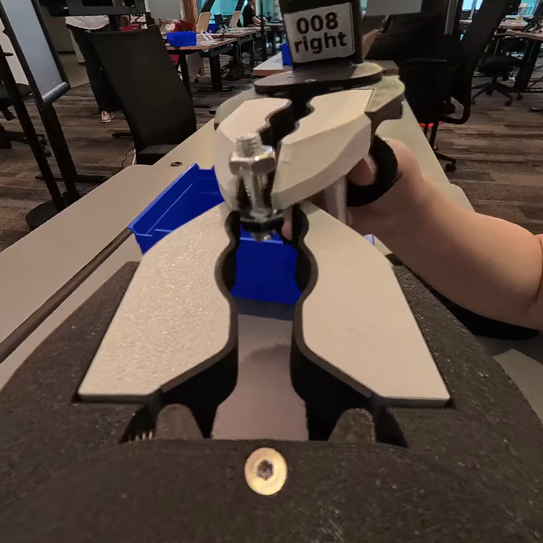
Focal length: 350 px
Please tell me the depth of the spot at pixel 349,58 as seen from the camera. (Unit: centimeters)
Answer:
20.0 centimeters
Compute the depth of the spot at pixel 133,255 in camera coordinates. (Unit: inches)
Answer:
21.1 inches
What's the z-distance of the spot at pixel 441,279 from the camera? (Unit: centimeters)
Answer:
34.9 centimeters
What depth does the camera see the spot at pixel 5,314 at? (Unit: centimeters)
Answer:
44.2 centimeters
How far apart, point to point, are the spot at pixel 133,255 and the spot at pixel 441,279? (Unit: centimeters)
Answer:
42.5 centimeters
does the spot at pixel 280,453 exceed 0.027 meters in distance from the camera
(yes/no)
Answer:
yes
